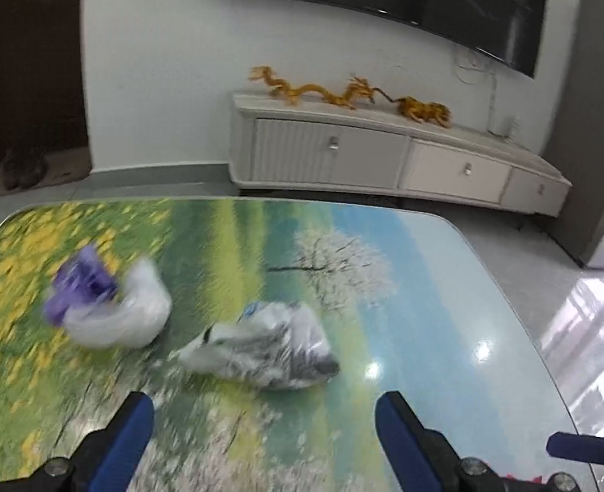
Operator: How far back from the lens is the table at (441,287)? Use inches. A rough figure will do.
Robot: 13 inches
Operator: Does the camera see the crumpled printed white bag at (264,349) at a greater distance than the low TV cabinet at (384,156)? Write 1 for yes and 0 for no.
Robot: 0
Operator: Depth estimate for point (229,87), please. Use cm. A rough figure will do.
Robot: 126 centimetres
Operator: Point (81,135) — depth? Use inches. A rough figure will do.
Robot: 67 inches
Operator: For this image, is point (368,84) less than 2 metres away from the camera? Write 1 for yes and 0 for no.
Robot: 1
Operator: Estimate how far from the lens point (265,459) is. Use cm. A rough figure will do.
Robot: 17 centimetres
